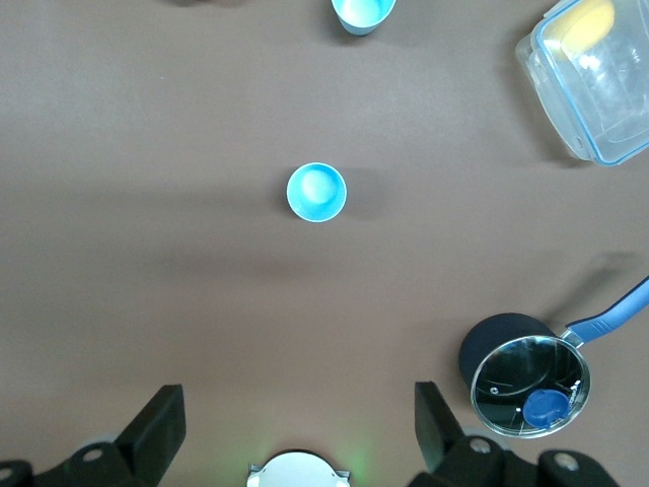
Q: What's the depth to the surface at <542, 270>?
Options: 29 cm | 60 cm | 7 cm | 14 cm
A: 60 cm
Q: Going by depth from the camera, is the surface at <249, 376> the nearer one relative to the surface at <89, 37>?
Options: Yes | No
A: No
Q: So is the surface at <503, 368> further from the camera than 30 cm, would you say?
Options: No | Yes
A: Yes
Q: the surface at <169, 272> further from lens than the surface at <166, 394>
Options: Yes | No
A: Yes
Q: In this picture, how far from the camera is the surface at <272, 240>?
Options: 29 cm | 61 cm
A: 61 cm
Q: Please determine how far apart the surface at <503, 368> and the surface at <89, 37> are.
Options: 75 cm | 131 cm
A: 75 cm
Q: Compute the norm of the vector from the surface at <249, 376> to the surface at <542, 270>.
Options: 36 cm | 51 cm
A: 51 cm
